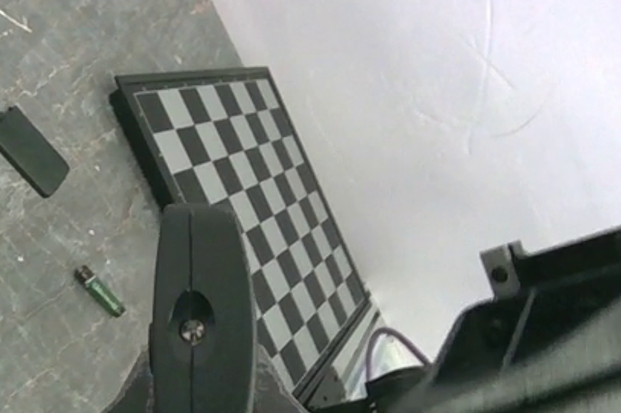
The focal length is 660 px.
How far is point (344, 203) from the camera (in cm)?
82.4
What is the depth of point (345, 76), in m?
0.771
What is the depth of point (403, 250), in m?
0.817
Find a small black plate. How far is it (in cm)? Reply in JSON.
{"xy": [29, 151], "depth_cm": 43.5}
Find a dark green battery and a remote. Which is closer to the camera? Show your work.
Dark green battery: at (99, 291), depth ≈ 44.4 cm
Remote: at (199, 288), depth ≈ 8.6 cm
Compare the depths: 8.6 < 44.4
Closer: remote
